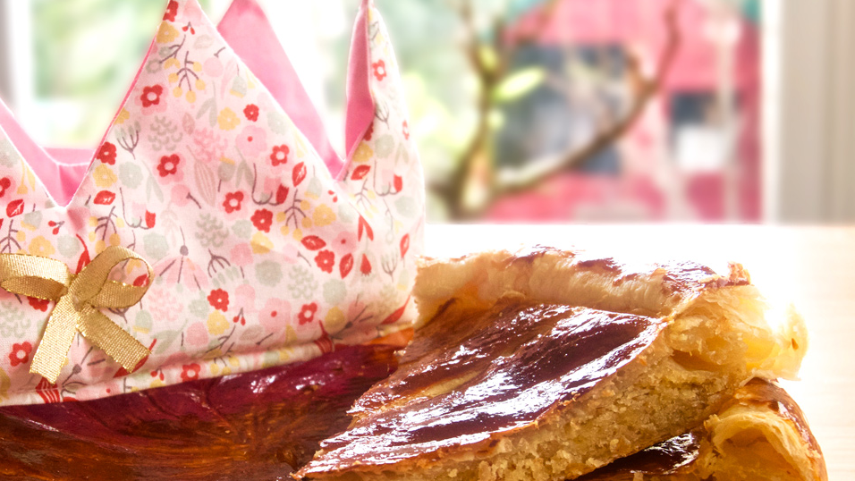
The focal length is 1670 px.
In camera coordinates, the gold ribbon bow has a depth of 425 millimetres.
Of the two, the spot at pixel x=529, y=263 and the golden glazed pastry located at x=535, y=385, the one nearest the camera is the golden glazed pastry located at x=535, y=385.
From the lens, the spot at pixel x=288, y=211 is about 450 millimetres away.
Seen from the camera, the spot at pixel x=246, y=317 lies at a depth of 446 millimetres.
